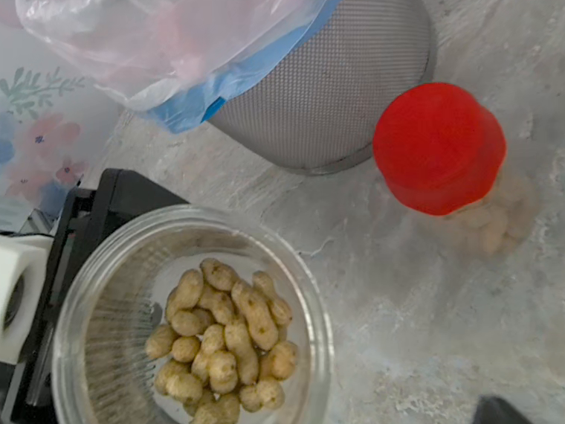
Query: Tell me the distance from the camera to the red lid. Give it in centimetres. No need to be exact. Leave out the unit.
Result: 28
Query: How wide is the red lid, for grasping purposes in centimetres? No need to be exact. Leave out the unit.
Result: 7
